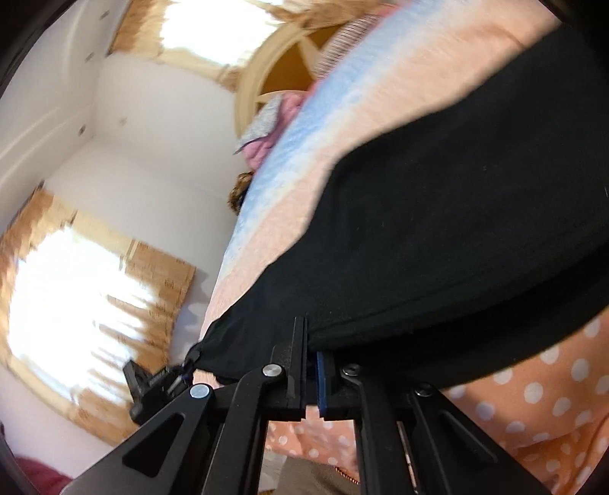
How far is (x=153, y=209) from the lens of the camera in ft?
5.91

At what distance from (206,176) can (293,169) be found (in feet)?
6.63

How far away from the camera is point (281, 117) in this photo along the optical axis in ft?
4.20

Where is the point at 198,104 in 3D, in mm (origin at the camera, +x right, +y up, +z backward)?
(-972, 1414, -1584)

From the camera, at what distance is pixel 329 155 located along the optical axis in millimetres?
367

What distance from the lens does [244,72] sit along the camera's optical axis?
134.7 centimetres

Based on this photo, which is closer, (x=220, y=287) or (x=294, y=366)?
(x=294, y=366)

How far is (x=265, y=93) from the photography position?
149.4 centimetres

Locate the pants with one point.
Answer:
[457,228]

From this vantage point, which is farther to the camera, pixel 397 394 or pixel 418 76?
pixel 418 76

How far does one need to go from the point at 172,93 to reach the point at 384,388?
2453mm

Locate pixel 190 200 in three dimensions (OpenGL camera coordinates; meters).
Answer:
(-1.185, 0.622, -2.115)

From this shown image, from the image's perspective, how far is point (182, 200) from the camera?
2.05 meters

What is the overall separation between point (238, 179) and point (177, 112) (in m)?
0.96

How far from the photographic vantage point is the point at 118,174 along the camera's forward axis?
1.69 meters

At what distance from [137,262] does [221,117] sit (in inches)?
55.87

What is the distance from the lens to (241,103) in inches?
61.82

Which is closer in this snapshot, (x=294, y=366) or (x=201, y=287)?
(x=294, y=366)

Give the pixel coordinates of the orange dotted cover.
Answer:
(552, 380)
